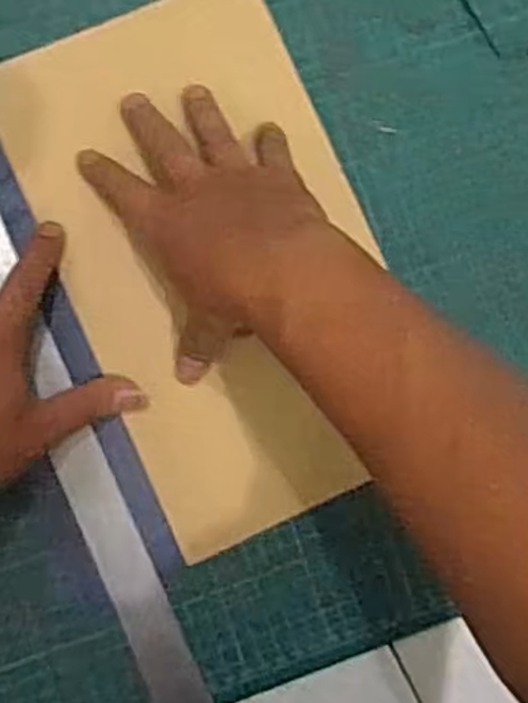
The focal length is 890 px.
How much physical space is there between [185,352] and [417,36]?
231 mm

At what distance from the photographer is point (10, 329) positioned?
1.484ft

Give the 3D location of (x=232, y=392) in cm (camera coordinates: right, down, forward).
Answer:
(-1.8, 2.2, 50.4)

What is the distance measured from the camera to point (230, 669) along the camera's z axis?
0.500 meters

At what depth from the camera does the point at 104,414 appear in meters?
0.483

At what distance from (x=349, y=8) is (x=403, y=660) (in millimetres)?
374

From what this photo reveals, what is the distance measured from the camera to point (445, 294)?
518 mm

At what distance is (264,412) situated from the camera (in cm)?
50.4

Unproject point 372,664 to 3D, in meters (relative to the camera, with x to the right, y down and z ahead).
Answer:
(0.060, 0.174, 0.511)

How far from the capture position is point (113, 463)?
49.7 cm

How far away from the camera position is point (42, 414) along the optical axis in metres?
0.459

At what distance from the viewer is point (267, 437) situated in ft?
1.657

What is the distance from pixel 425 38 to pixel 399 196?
96 millimetres

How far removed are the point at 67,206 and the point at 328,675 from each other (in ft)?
0.985

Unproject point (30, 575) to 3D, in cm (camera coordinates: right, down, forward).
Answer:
(-12.8, 12.3, 49.8)

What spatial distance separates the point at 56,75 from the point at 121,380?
176 mm

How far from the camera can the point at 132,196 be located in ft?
1.530

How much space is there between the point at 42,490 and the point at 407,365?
0.837 feet
